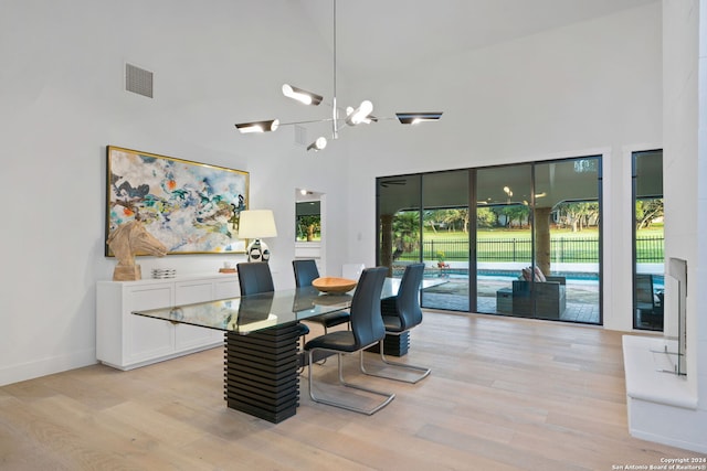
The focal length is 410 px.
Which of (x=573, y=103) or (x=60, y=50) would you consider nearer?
(x=60, y=50)

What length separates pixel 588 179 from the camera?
18.8 ft

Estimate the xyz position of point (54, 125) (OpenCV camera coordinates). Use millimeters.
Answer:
(-2733, -1010, 3711)

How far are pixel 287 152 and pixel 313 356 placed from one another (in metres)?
3.72

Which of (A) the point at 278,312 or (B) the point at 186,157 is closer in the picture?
(A) the point at 278,312

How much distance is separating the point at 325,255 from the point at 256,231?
2177mm

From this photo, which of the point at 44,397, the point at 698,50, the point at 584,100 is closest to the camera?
the point at 698,50

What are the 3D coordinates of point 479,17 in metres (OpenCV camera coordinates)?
(1.83, -3.16, 5.86)

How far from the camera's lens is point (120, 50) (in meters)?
4.18

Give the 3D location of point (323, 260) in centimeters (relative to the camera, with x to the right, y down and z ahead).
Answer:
(-53, 45, 714)

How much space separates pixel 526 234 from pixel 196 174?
473 centimetres

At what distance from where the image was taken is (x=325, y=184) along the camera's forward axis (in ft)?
23.4

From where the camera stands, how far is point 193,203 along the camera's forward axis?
192 inches

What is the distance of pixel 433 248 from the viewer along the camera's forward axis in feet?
22.9

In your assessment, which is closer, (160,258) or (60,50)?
(60,50)

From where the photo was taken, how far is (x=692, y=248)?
2.35m

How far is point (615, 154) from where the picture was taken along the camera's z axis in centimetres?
542

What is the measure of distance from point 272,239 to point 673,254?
15.5 feet

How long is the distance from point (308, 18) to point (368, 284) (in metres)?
5.53

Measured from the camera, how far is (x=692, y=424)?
2.29 meters

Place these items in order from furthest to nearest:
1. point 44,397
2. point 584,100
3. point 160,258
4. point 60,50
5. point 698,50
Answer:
point 584,100 > point 160,258 > point 60,50 > point 44,397 > point 698,50

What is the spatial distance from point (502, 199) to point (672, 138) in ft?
10.7

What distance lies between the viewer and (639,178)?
5.35 m
